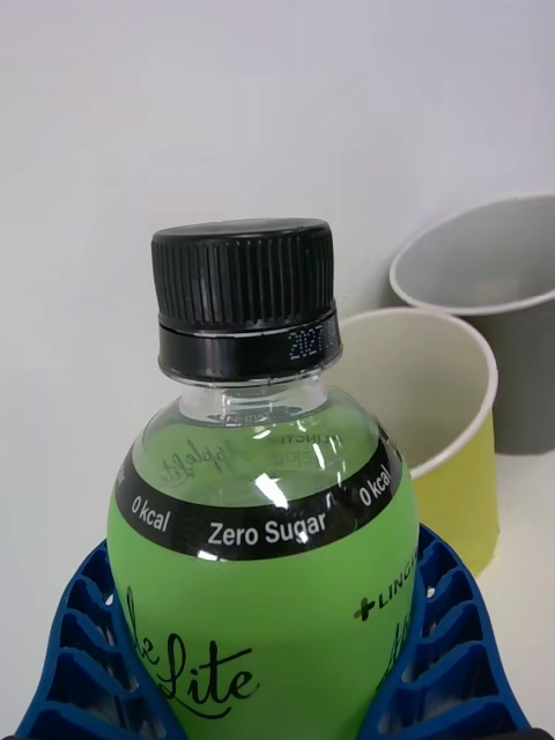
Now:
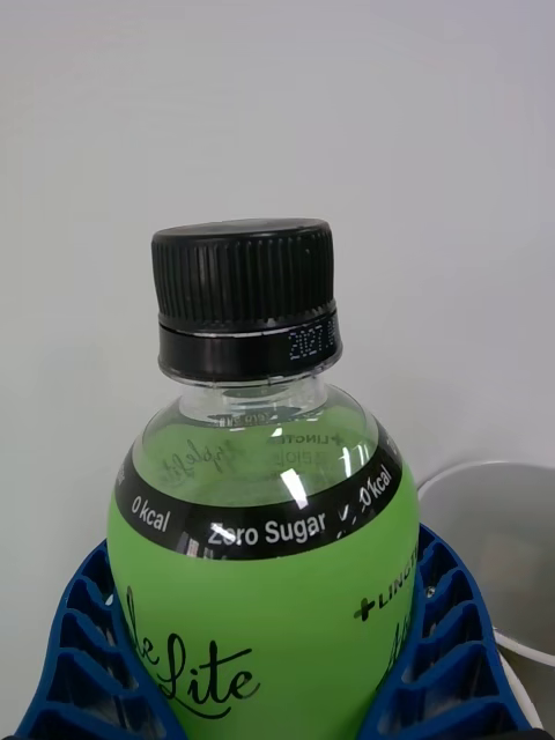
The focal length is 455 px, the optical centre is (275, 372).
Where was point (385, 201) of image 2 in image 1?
[287, 5]
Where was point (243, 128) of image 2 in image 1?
out of view
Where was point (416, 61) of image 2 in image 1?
out of view
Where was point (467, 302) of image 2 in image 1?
[392, 78]
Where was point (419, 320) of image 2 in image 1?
[351, 105]
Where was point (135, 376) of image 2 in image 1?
[143, 192]
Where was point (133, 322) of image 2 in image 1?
[128, 154]
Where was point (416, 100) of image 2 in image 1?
out of view
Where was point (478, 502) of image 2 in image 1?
[455, 257]
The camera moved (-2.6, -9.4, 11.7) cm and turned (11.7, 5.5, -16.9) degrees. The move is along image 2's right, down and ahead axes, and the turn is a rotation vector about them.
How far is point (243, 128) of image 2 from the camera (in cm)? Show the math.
In image 1: out of view, so can't triangulate
Depth by eye ≈ 24.7 cm
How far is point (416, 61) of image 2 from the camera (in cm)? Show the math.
In image 1: out of view, so can't triangulate
Depth by eye ≈ 28.3 cm
